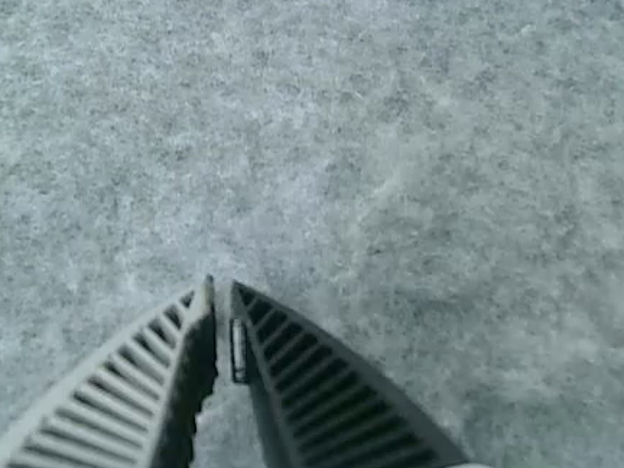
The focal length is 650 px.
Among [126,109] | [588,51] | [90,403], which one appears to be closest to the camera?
[90,403]

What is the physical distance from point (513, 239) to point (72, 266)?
11.9 cm

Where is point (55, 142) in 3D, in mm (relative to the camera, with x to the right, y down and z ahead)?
(-71, -26, 179)

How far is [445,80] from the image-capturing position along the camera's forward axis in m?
0.207

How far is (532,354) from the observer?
0.169 meters

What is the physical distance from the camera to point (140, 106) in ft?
0.618

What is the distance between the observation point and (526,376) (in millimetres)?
166

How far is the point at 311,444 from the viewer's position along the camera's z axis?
9.0 centimetres

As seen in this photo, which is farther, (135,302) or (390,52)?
(390,52)

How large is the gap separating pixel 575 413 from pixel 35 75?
173mm

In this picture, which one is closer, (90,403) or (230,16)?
(90,403)

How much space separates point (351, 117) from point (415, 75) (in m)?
0.028

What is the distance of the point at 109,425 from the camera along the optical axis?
0.089 m

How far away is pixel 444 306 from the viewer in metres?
0.172

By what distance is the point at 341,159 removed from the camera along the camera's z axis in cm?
18.9

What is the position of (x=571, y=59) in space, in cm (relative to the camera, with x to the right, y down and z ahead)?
(8.5, -5.7, 21.7)

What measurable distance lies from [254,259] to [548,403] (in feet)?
0.267

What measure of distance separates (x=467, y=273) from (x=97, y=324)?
9.6 cm

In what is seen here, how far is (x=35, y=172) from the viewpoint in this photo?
0.572ft

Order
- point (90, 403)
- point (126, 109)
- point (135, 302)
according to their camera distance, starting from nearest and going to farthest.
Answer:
point (90, 403), point (135, 302), point (126, 109)

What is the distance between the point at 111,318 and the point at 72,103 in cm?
6.8

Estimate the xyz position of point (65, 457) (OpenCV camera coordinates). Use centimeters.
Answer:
(-3.2, 2.9, 8.4)

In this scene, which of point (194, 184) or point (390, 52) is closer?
point (194, 184)
